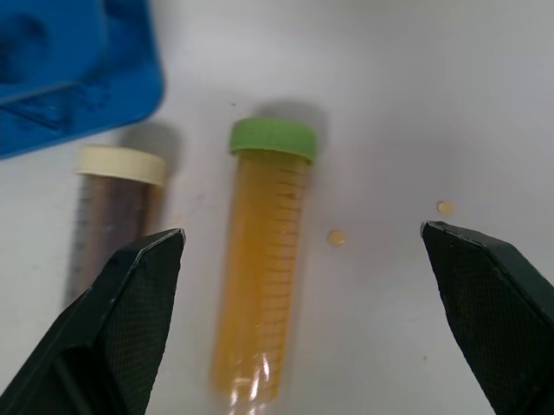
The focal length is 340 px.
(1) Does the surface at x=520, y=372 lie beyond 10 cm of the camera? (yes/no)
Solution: no
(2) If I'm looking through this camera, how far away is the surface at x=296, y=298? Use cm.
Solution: roughly 16.2 cm
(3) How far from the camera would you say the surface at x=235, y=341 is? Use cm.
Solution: roughly 14.3 cm
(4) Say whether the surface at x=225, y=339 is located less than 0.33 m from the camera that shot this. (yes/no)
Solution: yes
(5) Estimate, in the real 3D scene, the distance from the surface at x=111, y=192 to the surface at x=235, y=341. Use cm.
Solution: roughly 8.2 cm
